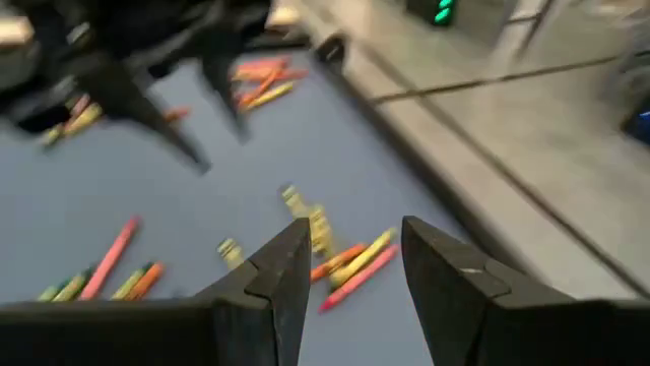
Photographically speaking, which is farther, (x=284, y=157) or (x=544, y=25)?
(x=544, y=25)

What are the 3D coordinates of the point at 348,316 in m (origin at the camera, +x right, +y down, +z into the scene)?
(0.019, 0.106, 0.260)

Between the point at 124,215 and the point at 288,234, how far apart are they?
0.28m

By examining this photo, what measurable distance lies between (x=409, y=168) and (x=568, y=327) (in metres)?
0.35

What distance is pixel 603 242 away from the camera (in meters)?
1.44

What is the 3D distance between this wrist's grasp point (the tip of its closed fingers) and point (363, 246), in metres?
0.20

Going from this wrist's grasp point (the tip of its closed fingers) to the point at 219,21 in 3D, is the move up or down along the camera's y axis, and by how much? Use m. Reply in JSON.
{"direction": "up", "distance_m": 0.118}

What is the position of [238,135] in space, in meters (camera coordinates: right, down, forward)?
(-0.104, -0.056, 0.400)

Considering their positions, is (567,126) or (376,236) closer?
(376,236)

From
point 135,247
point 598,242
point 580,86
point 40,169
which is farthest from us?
point 580,86

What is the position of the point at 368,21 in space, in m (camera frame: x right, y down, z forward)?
(0.398, -1.472, 3.035)

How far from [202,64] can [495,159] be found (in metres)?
1.85

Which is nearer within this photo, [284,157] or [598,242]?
[284,157]

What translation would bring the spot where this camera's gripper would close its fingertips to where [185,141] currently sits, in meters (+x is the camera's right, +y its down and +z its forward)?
(-0.094, -0.043, 0.089)

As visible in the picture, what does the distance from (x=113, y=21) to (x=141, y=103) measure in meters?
0.05

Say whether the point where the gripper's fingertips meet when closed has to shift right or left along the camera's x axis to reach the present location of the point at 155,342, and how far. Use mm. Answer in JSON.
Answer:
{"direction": "left", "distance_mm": 29}

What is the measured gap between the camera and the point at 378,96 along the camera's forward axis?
2.12m

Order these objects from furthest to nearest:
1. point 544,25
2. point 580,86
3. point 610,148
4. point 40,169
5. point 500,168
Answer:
1. point 544,25
2. point 580,86
3. point 610,148
4. point 500,168
5. point 40,169

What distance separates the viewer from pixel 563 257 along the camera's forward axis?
4.472ft

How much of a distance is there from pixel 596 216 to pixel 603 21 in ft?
10.89

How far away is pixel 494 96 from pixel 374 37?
1.11 m

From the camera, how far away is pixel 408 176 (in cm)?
38.0

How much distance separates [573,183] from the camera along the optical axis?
1.70 meters

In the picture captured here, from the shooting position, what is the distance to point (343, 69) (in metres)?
0.52

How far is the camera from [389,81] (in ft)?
7.45

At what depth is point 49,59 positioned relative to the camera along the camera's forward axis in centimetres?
16.8

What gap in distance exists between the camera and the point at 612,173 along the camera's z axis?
1793 millimetres
